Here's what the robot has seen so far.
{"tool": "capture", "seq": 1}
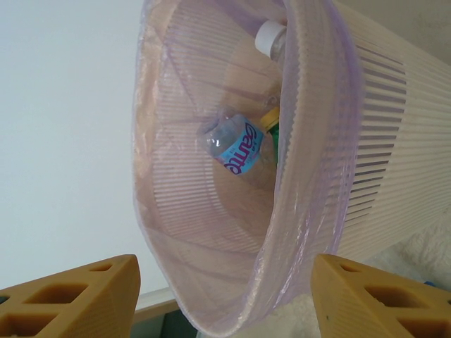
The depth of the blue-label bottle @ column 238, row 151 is 32cm.
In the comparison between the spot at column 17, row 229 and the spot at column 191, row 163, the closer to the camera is the spot at column 191, row 163.
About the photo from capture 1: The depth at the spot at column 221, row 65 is 33cm.
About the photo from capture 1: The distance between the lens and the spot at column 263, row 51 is 27cm.
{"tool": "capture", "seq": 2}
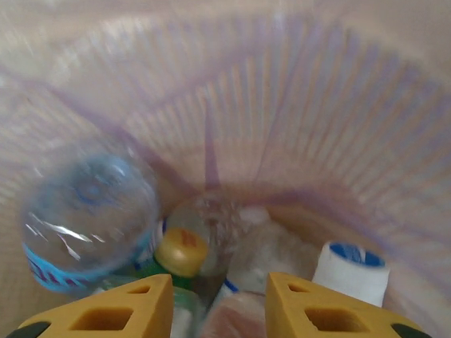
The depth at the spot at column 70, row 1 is 9cm.
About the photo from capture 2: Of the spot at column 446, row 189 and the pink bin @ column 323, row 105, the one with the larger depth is the pink bin @ column 323, row 105.
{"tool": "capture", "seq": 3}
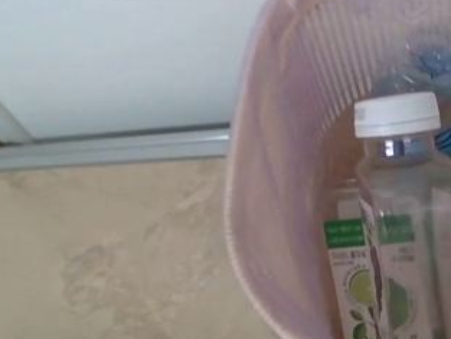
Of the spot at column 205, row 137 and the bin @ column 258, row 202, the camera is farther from the spot at column 205, row 137.
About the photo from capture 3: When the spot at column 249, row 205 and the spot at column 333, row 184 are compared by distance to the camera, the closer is the spot at column 249, row 205.
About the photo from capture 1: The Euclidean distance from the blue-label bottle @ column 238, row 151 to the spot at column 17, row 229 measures 48cm.
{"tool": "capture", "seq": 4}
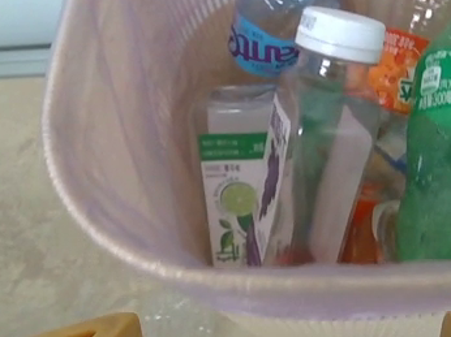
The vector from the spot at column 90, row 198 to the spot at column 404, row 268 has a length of 10cm.
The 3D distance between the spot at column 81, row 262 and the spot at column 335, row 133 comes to 34cm.
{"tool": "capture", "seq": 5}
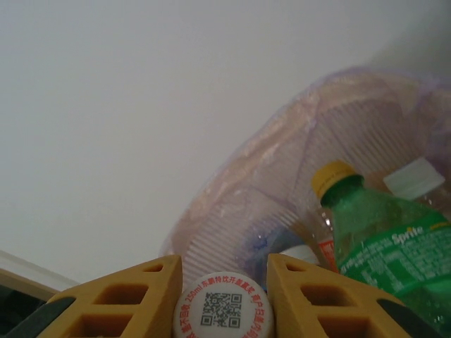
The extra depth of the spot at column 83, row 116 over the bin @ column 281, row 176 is 17cm.
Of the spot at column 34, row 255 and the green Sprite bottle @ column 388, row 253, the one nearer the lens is the green Sprite bottle @ column 388, row 253.
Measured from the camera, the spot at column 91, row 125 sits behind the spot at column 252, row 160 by 19cm.
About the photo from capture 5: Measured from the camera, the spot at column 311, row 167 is 27cm away.
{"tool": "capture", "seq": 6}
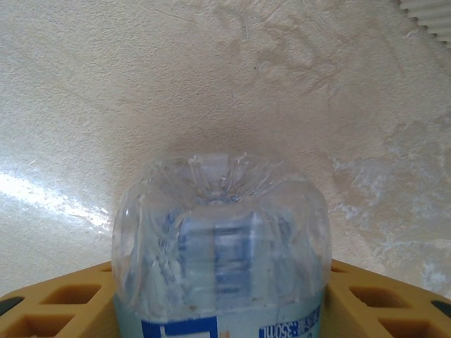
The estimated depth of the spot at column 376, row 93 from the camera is 11cm.
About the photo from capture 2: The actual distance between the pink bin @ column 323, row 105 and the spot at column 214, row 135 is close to 6cm.
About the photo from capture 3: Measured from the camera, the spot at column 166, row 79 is 73cm away.
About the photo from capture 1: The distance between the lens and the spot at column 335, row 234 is 15cm.
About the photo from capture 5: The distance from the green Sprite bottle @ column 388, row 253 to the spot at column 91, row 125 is 45cm.
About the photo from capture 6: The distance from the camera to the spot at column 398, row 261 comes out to 14cm.
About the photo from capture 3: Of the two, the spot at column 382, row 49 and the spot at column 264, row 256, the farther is the spot at column 382, row 49.
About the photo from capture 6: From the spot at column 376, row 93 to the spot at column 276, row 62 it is 4cm.
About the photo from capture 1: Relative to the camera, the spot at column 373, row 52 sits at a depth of 14cm.
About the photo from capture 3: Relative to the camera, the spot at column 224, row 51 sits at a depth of 67cm.
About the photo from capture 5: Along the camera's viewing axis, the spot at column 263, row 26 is 37cm out.
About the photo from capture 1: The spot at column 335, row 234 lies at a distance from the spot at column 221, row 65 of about 24cm.
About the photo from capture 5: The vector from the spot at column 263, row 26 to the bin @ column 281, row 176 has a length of 22cm.
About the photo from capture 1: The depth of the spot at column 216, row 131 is 32cm.
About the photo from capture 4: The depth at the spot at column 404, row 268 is 14cm.
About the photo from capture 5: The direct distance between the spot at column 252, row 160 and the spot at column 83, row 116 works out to 32cm.
